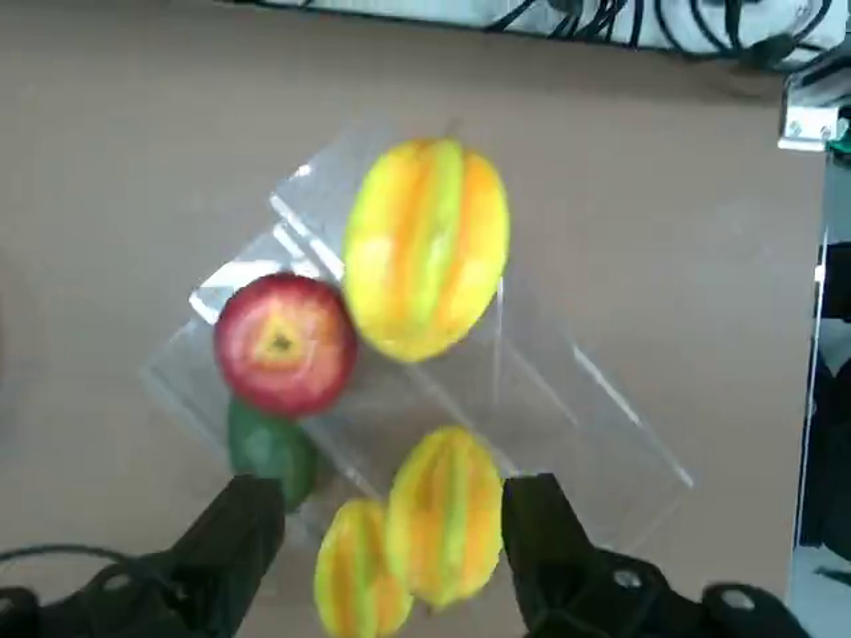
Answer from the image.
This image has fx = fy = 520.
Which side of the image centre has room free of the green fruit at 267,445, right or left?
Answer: right
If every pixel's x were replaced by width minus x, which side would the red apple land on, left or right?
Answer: right
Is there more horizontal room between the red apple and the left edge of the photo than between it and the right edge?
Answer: no
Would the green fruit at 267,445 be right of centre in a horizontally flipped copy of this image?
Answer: yes
